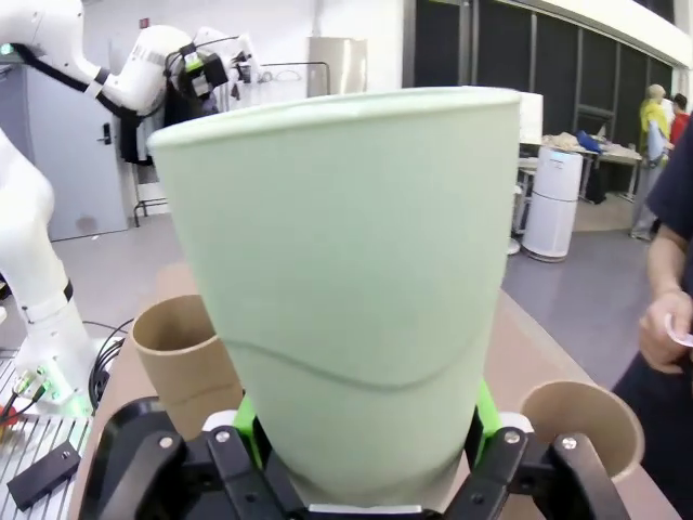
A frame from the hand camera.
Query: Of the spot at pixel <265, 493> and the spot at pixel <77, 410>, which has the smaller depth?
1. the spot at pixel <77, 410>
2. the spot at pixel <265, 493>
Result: 2.
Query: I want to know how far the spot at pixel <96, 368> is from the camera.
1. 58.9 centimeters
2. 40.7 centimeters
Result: 1.
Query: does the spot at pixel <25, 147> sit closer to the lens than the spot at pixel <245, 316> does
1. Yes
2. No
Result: 2.
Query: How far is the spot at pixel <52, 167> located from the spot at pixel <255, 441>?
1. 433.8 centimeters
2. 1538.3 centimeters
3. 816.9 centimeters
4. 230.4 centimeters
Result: 1.
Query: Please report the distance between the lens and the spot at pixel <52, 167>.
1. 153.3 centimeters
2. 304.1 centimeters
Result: 2.
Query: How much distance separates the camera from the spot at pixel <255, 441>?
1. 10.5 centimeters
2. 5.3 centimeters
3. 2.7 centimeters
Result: 1.
